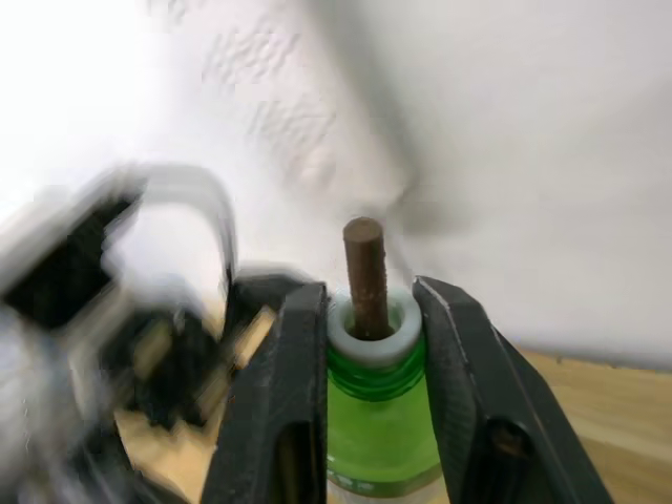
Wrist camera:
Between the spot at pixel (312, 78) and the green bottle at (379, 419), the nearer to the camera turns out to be the green bottle at (379, 419).
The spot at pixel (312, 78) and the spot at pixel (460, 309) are seven inches apart.
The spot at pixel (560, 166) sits eight inches from the camera.
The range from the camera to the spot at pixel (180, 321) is seven inches.
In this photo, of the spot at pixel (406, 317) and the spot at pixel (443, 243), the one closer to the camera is the spot at pixel (406, 317).
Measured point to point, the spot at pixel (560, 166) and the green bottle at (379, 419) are seven inches apart.
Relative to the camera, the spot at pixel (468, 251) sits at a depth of eleven inches.
